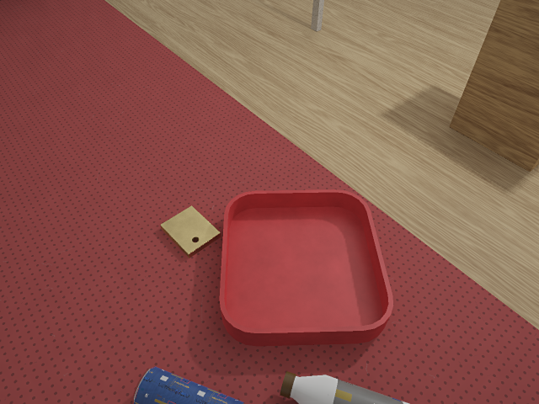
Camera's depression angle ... 47°
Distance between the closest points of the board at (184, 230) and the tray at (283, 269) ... 8 mm
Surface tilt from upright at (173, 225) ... 90°
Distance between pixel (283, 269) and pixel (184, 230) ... 187 mm
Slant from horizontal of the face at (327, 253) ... 0°
